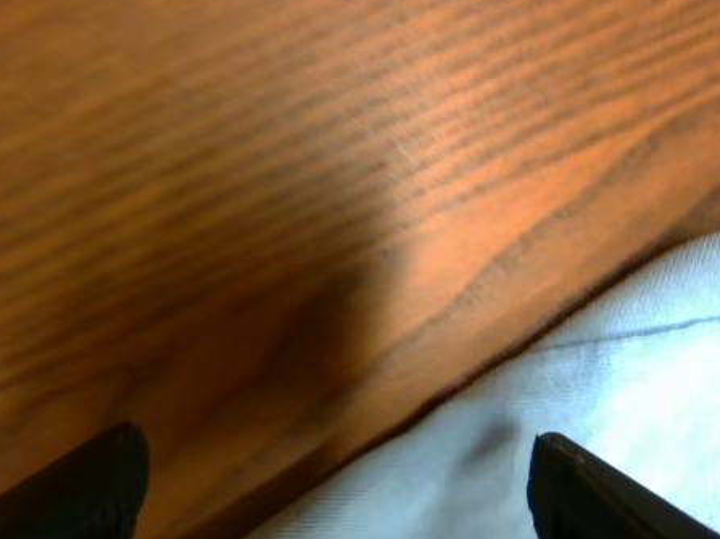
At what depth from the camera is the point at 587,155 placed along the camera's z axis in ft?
0.388

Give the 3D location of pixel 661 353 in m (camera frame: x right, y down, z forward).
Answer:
(0.069, 0.019, 0.122)

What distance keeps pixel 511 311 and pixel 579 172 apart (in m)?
0.035

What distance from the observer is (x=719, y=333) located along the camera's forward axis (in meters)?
0.123

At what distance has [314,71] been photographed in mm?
113

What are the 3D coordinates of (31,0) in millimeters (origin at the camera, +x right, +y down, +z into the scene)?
(-70, -58, 108)

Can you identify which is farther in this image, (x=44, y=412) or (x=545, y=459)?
(x=44, y=412)

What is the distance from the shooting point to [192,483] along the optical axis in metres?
0.118

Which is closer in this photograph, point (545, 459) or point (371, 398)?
point (545, 459)

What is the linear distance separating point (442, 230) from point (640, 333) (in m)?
0.052

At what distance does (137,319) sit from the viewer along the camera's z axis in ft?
0.376

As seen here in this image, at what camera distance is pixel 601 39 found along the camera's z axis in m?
0.117

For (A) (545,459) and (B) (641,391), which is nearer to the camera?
(A) (545,459)

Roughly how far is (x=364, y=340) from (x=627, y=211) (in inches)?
2.61

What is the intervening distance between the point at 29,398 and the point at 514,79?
5.09 inches

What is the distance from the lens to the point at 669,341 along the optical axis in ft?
0.400

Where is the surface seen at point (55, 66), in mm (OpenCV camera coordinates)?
(-66, -44, 110)

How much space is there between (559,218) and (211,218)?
0.255 ft

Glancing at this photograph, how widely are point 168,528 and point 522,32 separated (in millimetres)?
137

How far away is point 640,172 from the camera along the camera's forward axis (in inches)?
4.70

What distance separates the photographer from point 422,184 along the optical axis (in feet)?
0.382
